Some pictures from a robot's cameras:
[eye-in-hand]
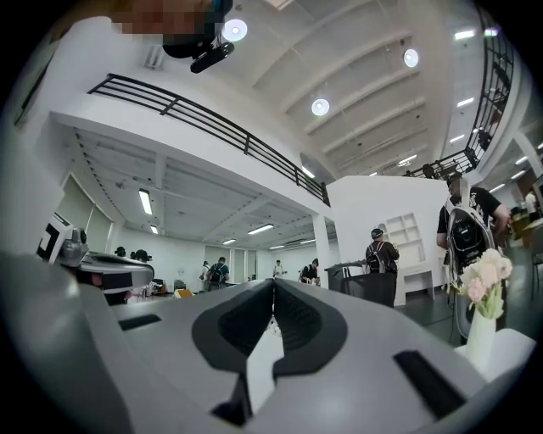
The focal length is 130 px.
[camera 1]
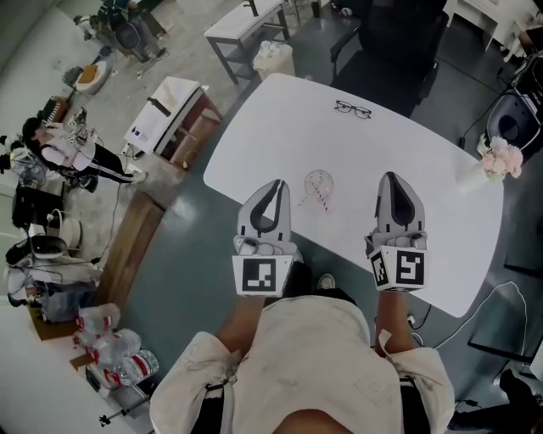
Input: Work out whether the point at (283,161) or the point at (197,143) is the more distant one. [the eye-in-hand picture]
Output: The point at (283,161) is farther.
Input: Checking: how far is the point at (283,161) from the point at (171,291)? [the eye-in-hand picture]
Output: Somewhere around 735 cm.
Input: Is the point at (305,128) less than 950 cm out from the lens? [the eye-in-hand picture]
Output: Yep.
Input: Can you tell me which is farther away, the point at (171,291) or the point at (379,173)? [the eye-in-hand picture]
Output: That's the point at (379,173).
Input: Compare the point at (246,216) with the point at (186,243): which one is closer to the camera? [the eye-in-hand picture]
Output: The point at (246,216) is the nearer one.
